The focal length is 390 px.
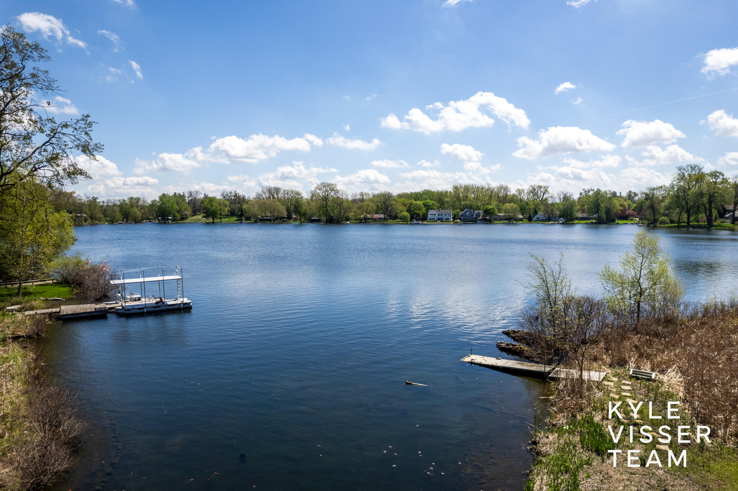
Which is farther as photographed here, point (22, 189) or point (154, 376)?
point (22, 189)

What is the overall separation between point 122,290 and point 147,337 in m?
15.1

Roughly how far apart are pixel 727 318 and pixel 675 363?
10.5 meters

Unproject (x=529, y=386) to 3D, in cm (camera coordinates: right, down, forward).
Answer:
(751, 663, 1831)

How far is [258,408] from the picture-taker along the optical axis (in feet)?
50.7

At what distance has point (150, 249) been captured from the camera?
236 feet

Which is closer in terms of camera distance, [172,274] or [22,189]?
[22,189]

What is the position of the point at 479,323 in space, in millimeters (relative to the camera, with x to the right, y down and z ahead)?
(7870, 5572, 27812)

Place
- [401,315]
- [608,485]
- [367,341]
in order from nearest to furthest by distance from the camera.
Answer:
1. [608,485]
2. [367,341]
3. [401,315]

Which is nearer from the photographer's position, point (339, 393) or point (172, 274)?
point (339, 393)

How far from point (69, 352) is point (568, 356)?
2680cm

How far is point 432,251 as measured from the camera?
7100 cm

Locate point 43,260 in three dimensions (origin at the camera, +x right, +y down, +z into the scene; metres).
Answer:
(-26.65, 1.19, 31.95)

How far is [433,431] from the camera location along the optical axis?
14.0 metres

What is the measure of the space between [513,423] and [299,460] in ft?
26.5

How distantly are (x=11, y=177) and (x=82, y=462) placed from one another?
23.8 m

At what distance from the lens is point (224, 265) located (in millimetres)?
53500

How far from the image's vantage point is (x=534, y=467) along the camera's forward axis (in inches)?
471

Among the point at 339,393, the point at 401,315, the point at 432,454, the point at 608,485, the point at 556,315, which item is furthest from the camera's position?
the point at 401,315

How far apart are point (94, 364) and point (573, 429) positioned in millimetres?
22196

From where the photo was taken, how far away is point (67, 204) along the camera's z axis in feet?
164

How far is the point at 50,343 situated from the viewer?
77.0 feet

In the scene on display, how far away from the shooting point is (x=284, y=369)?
19.3 metres
